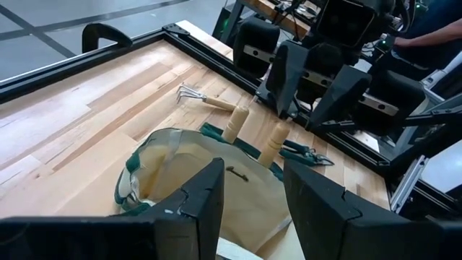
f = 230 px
Prompt: How much do the fingers need to go left or right to get in line with the wood tool handle at (212, 101)? Round it. Reply in plain English.
Response: Around 2 inches left.

Prompt: 3 inches forward along the gripper axis — would that still leave it short of the pale wooden tool handle at (240, 115)? True or false?
Response: true

Prompt: What depth does the camera see the bag at (177, 151) at? Round it. Reply in plain English.
Response: It's 10 inches away.

